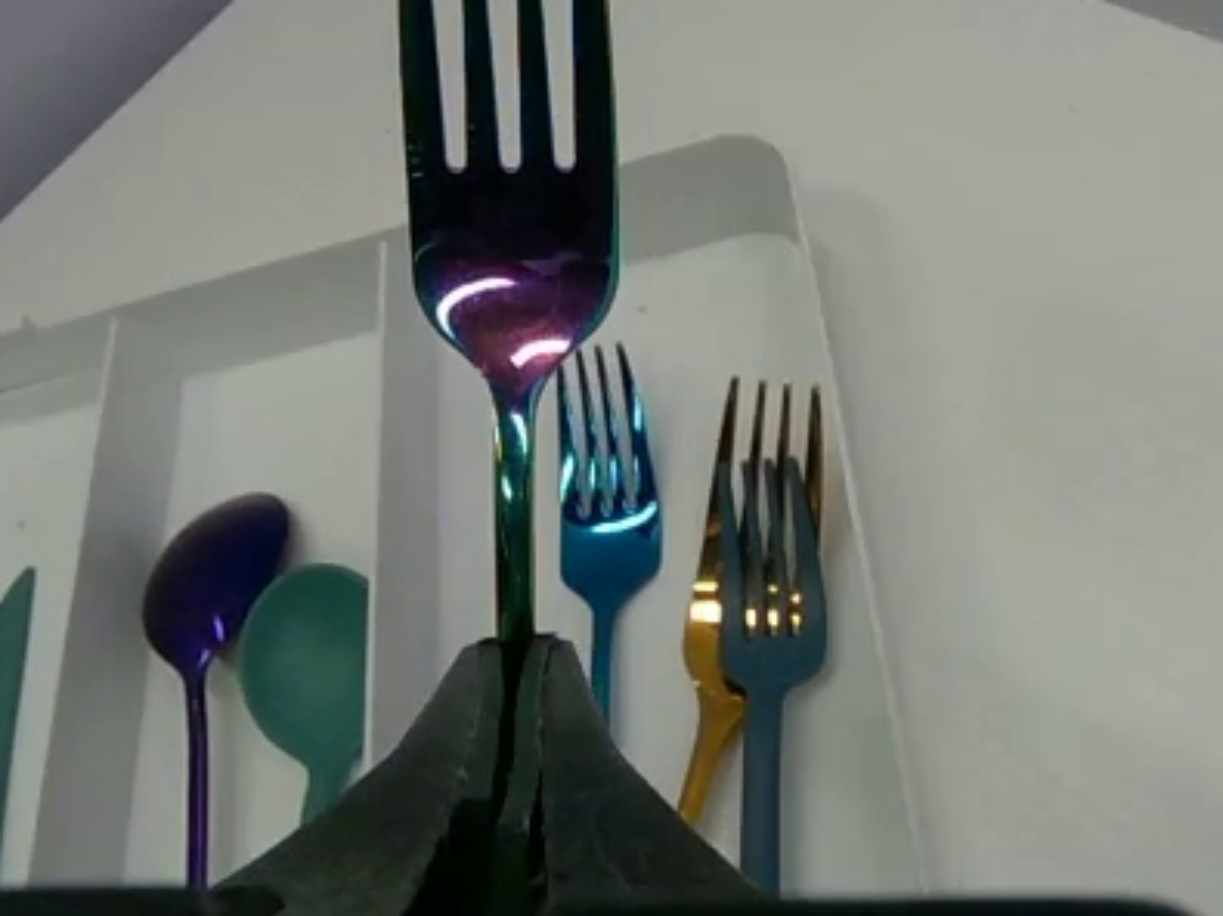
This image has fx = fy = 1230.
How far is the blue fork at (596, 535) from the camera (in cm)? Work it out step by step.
Real size ≈ 2.2 cm
Edge pixels: (561, 536), (660, 534)
Size in the image = sqrt((660 - 561)^2 + (536 - 534)^2) = 99 px
Depth = focal length * real size / size in the image = 1230 * 2.2 / 99 = 27.3 cm
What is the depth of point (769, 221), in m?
0.299
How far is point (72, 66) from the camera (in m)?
0.430
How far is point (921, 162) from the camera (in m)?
0.311
